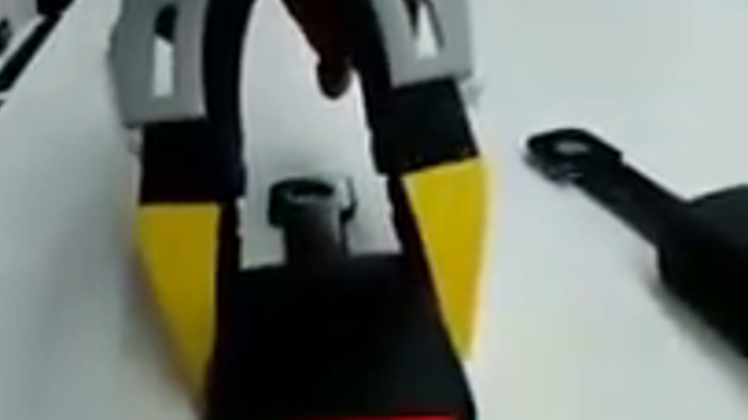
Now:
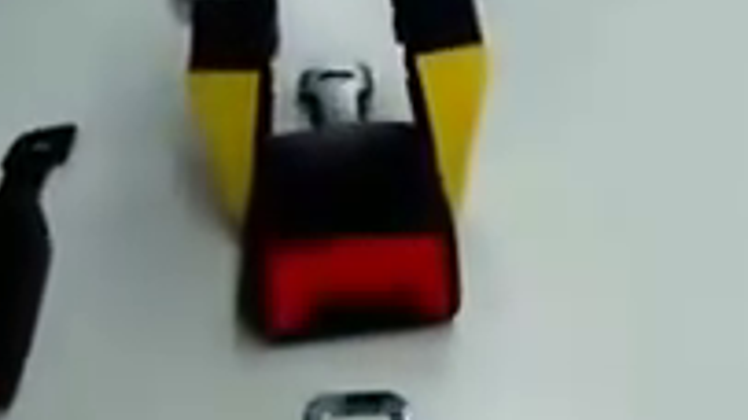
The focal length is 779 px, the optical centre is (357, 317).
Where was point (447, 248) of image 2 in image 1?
moved
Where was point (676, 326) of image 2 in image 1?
out of view
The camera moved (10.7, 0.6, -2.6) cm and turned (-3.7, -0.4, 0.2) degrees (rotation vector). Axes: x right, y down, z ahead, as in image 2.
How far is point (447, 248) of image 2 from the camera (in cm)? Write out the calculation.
In image 1: it moved, so can't triangulate
Depth ≈ 18.0 cm
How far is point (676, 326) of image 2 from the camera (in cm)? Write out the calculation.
In image 1: out of view, so can't triangulate
Depth ≈ 18.5 cm
